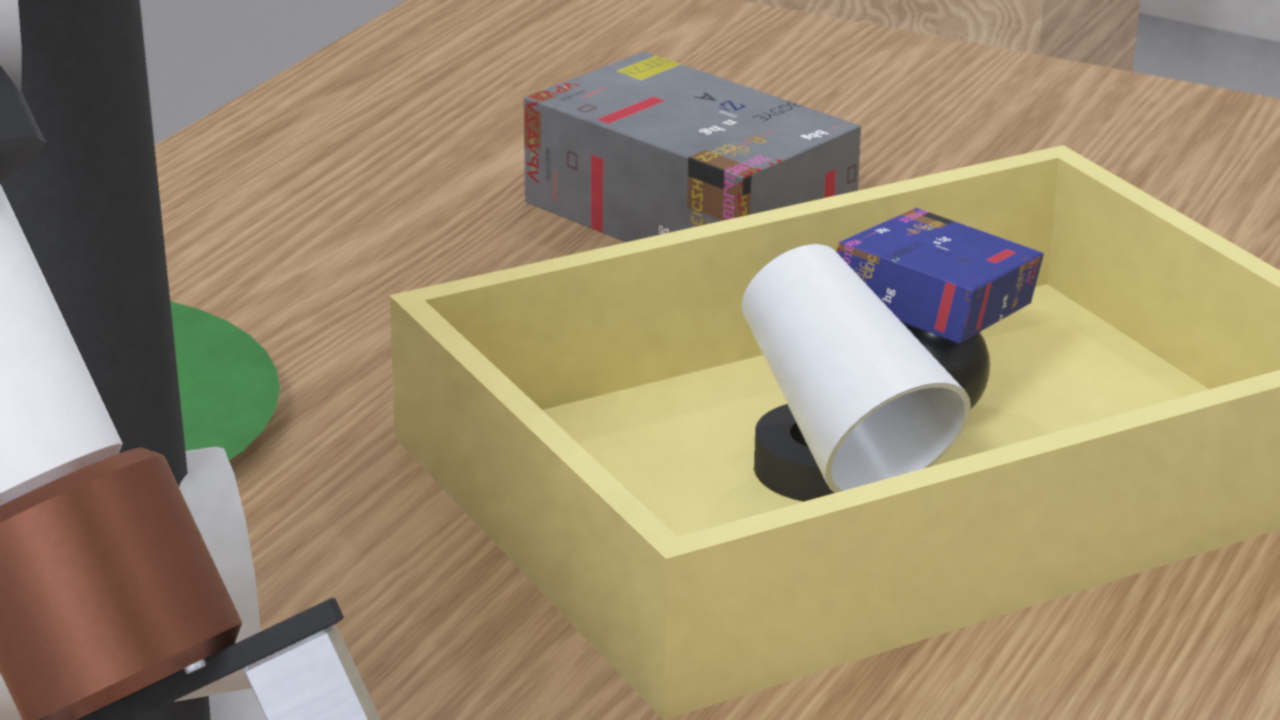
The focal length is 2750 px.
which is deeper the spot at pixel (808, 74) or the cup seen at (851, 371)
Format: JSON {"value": "spot at pixel (808, 74)"}
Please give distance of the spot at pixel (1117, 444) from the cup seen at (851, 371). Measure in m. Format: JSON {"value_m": 0.12}
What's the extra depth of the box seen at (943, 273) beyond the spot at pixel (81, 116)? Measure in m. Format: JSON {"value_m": 0.34}
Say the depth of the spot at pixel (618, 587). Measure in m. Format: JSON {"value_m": 1.10}
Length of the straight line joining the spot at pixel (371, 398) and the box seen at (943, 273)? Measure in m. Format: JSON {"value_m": 0.28}
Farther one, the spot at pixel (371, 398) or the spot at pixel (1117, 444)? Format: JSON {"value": "spot at pixel (371, 398)"}
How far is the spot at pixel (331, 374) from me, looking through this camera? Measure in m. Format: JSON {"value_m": 1.35}
